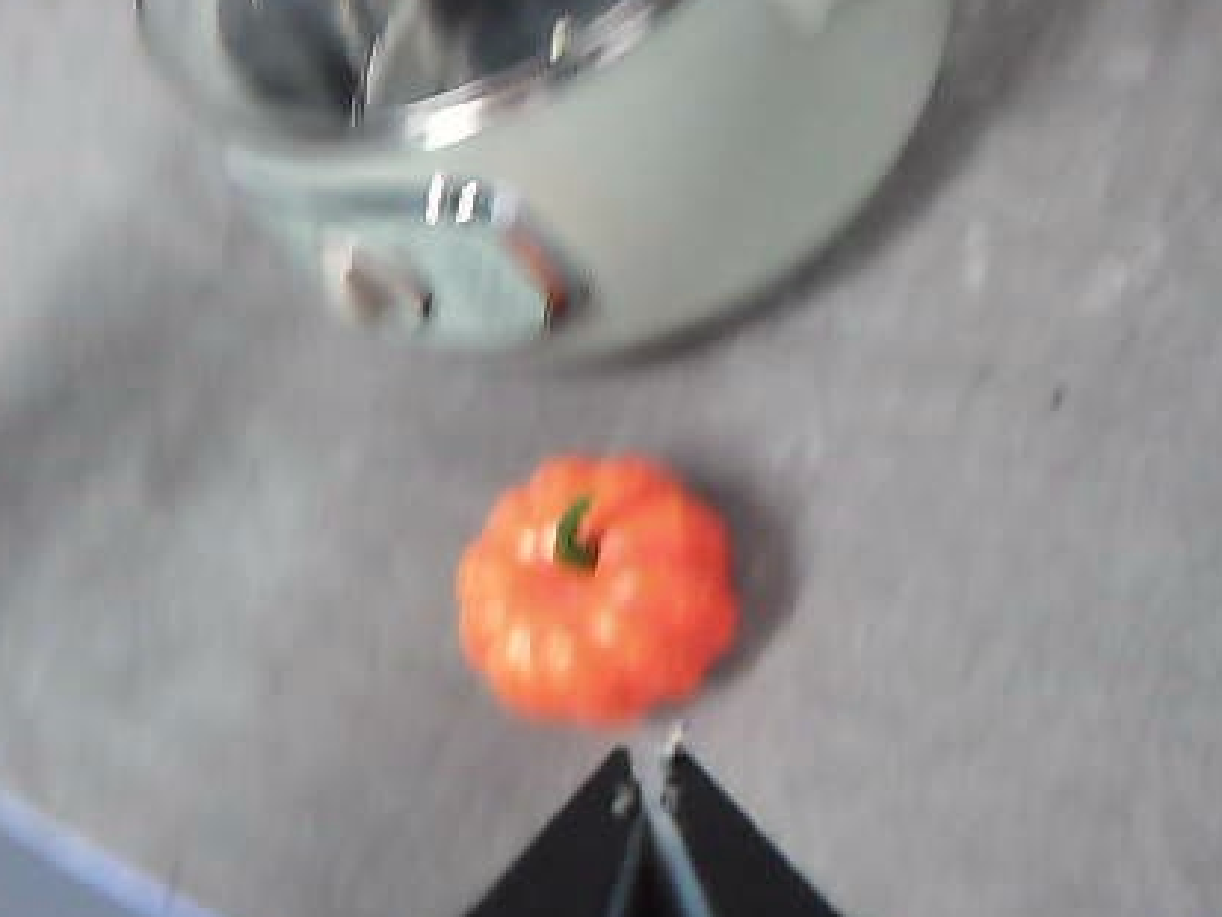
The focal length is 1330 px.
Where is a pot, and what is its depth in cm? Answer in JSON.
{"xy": [581, 72], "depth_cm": 34.0}
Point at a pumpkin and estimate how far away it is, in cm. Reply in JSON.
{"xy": [599, 587], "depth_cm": 37.6}
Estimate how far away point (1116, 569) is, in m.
0.371
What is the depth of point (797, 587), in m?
0.408
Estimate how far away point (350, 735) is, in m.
0.451
